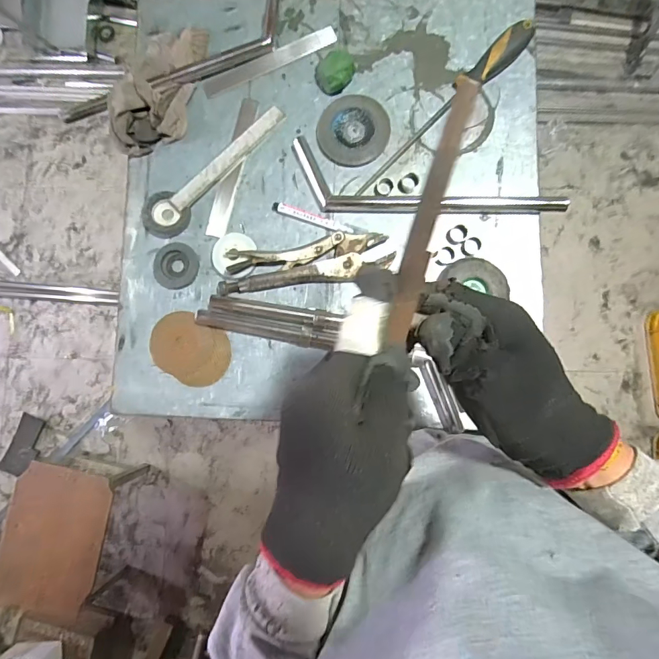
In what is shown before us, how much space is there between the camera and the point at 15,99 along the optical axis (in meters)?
1.65

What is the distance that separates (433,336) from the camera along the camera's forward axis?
0.28 m

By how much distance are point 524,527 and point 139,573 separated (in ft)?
5.05

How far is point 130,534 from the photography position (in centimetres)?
142.0

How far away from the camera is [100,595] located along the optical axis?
134.9 centimetres

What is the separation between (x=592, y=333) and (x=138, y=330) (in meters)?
1.41

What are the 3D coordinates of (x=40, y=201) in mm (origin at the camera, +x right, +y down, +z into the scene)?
(-1086, -481, 1579)

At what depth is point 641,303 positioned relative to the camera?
4.558 ft

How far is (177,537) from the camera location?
143.3 centimetres

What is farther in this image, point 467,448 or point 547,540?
point 467,448

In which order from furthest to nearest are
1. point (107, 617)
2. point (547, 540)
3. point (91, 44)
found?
point (91, 44)
point (107, 617)
point (547, 540)

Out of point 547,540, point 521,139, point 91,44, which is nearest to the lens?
point 547,540

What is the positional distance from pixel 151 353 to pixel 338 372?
15.33 inches

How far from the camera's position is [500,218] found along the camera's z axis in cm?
54.0

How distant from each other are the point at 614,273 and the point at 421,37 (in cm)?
116.7

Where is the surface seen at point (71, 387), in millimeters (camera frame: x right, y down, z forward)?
(-918, 206, 1494)

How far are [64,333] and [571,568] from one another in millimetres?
1693

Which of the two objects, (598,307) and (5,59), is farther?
(5,59)

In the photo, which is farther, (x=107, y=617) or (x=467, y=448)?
(x=107, y=617)

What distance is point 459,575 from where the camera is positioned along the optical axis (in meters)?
0.23

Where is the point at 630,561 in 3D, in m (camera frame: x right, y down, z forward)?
(0.182, 0.140, 0.253)

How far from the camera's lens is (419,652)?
0.20 metres

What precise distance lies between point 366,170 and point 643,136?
138.1 centimetres
